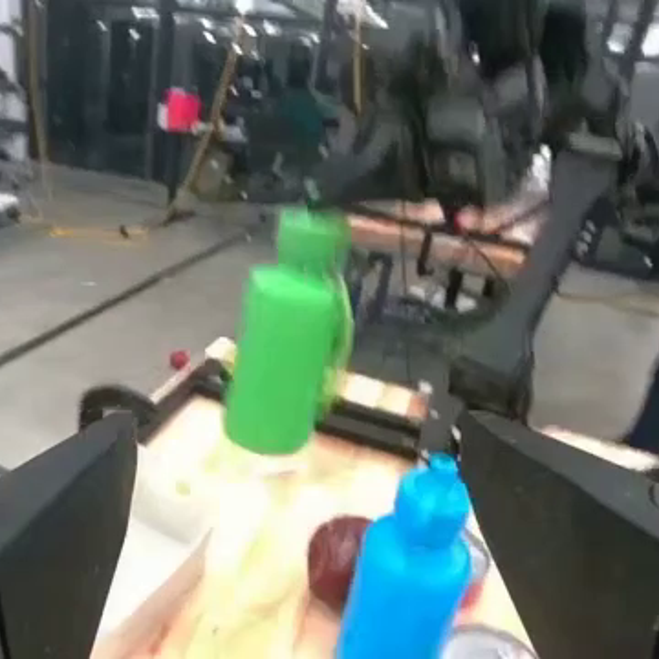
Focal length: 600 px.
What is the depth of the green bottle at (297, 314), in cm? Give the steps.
Real size ≈ 18.1 cm
Edge pixels: (275, 454), (314, 211)
Size in the image = √((314 - 275)² + (454 - 211)²) = 246 px
Depth = focal length · real size / size in the image = 600 · 18.1 / 246 = 44.1 cm
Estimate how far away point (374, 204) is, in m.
0.425
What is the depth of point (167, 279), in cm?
384.7
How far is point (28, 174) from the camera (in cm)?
546.7
